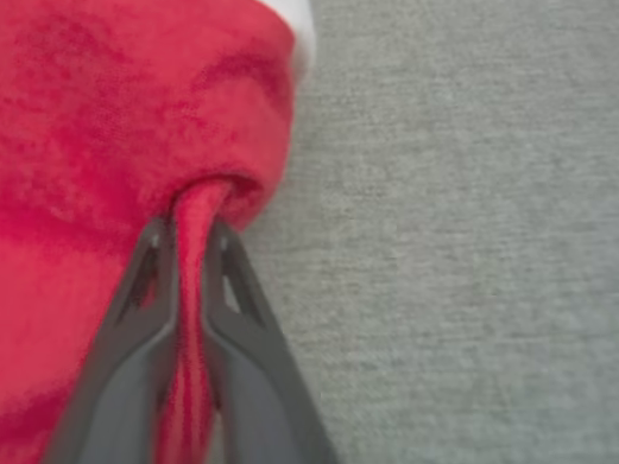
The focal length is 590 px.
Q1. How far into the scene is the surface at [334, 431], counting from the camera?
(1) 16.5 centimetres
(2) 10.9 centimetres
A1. (2)

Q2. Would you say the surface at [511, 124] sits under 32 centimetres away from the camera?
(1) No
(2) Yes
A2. (2)

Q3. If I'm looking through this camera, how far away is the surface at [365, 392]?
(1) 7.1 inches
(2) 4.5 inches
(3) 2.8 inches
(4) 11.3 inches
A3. (2)

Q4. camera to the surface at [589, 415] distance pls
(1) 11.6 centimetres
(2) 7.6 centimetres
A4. (1)

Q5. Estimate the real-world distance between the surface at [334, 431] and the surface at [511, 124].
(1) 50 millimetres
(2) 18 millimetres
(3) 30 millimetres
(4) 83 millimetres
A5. (4)

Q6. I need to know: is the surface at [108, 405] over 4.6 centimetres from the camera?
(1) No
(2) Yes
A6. (2)

